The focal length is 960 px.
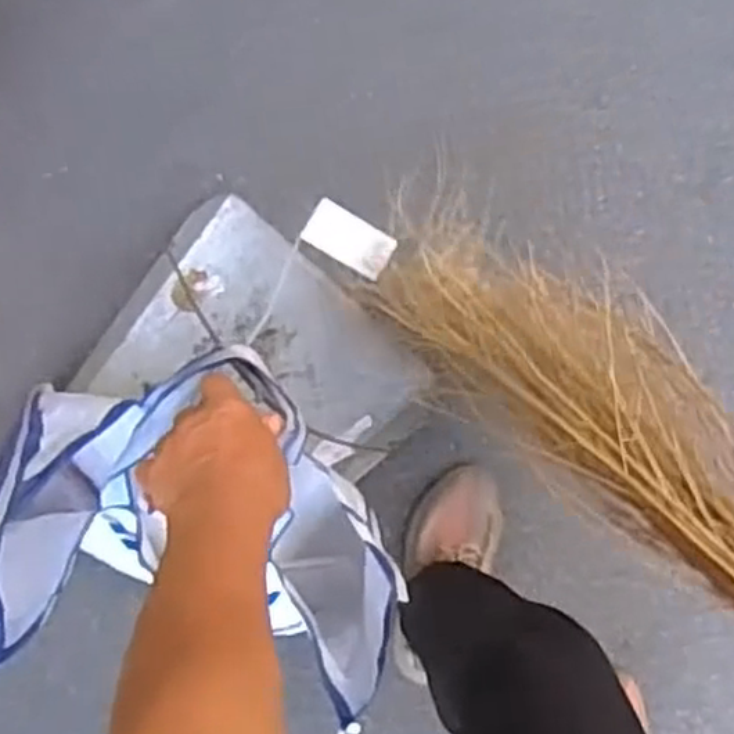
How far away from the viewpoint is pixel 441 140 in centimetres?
122.4

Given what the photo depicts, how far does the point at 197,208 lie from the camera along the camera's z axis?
1.223m

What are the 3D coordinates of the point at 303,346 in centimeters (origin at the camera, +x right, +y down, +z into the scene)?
(-8.1, -2.7, 123.7)

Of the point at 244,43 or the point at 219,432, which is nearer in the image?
the point at 219,432

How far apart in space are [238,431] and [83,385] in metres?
0.674

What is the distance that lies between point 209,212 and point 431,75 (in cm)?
33.4

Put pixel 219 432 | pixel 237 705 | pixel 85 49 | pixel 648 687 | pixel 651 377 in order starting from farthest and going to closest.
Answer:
pixel 648 687 > pixel 85 49 > pixel 651 377 > pixel 219 432 > pixel 237 705

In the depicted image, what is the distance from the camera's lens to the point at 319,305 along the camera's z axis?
122.7 cm

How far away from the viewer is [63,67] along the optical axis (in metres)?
1.183

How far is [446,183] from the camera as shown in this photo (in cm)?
123.0

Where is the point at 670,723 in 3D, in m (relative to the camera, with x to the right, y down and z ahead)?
(0.413, 0.481, 1.343)

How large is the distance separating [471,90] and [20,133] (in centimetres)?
57.4

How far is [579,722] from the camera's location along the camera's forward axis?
2.301 feet

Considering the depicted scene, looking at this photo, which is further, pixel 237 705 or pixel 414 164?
pixel 414 164

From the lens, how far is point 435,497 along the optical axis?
4.059 feet

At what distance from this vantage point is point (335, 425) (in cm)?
124.0

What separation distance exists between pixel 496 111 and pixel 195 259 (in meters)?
0.432

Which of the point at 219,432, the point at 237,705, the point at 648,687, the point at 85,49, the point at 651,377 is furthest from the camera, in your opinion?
the point at 648,687

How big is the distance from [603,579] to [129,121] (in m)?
0.863

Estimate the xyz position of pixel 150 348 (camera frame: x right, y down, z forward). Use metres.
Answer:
(-0.280, -0.025, 1.251)

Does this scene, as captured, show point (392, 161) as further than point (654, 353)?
Yes

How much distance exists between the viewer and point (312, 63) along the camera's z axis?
3.920ft

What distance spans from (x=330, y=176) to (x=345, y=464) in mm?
366
